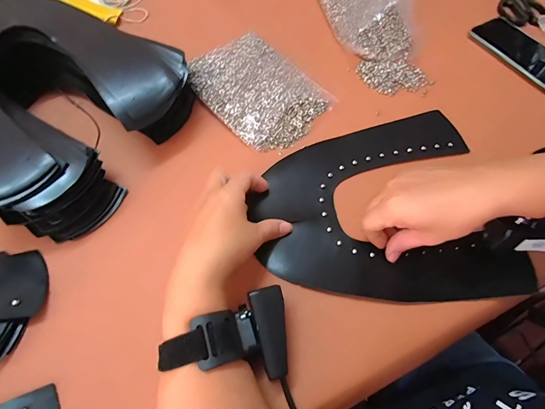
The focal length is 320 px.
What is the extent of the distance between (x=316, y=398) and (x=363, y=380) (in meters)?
0.049

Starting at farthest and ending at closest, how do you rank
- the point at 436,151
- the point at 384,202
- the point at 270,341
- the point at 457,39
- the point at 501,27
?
the point at 457,39, the point at 501,27, the point at 436,151, the point at 384,202, the point at 270,341

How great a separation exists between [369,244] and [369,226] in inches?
1.52

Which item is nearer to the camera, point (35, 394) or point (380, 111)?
point (35, 394)

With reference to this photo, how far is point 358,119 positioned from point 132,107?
0.284 meters

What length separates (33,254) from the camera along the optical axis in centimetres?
32.4

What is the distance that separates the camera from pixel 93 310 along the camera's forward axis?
11.56 inches

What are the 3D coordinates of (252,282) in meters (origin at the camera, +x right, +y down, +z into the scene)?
(-0.019, 0.075, 0.304)

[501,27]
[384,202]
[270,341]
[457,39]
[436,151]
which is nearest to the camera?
[270,341]

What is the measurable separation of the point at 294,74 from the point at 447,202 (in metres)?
0.275

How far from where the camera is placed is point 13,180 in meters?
0.285

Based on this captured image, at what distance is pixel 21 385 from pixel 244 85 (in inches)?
14.74

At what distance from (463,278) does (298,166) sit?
21.1 centimetres

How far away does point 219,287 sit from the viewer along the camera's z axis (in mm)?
242

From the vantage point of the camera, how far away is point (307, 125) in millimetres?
411

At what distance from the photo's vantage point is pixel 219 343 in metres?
0.221

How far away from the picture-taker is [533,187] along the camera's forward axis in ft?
0.796

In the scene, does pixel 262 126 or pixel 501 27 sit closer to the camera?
pixel 262 126

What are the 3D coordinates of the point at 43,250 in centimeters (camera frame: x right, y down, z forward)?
(-23.4, 4.7, 32.8)

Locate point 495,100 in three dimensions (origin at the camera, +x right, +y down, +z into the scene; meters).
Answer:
(0.415, -0.192, 0.582)

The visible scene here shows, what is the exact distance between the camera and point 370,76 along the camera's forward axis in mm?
455

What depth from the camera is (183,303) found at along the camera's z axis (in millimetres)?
234
